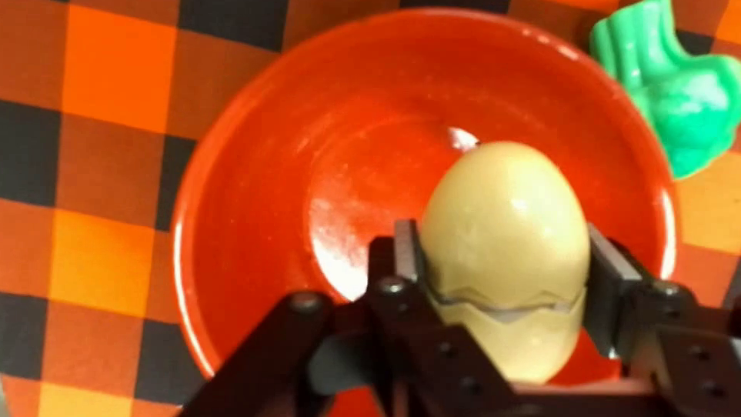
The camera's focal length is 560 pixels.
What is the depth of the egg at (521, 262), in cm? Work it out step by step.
Physical size ≈ 5.0 cm
Endpoints: (437, 184), (582, 320)
Size in the image = √((582 - 437)² + (320 - 184)²) = 199 px
Depth = focal length · physical size / size in the image = 560 · 5.0 / 199 = 14.1 cm
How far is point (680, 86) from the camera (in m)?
0.176
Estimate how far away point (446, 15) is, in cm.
16.1
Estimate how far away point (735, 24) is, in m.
0.217
